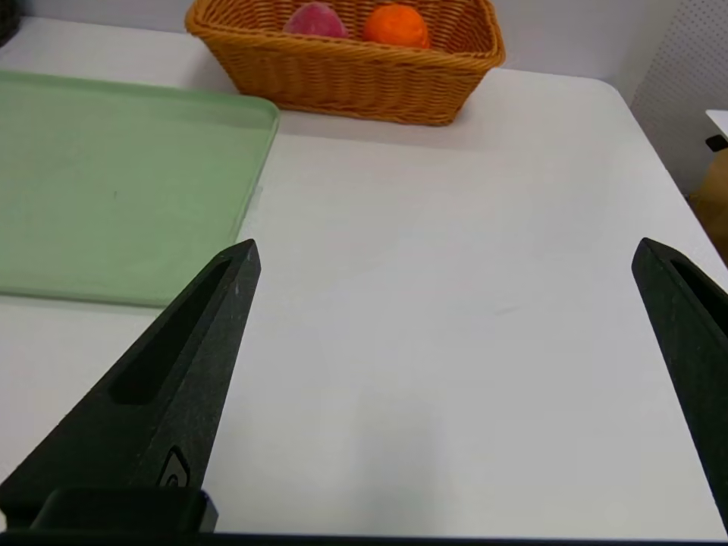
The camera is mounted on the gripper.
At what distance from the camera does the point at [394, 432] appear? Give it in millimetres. 277 millimetres
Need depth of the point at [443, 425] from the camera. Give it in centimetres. 28.2 centimetres
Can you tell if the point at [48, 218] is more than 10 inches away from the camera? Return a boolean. true
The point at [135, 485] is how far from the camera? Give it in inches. 2.7 inches
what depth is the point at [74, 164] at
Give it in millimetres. 422 millimetres
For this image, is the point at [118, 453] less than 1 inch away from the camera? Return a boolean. false
